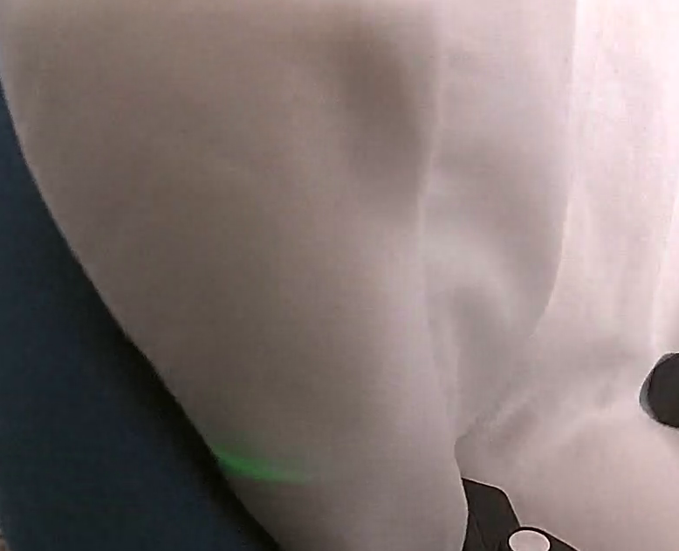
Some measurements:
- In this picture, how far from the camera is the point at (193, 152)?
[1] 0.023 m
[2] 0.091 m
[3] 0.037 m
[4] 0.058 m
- 4
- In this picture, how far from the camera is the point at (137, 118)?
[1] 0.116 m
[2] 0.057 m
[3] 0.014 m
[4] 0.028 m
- 2
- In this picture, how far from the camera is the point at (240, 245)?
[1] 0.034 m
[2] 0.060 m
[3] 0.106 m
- 2
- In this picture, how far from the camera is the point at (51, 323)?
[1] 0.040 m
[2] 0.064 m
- 2
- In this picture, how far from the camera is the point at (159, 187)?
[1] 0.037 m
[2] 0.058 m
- 2
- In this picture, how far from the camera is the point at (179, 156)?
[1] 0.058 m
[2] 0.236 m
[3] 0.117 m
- 1
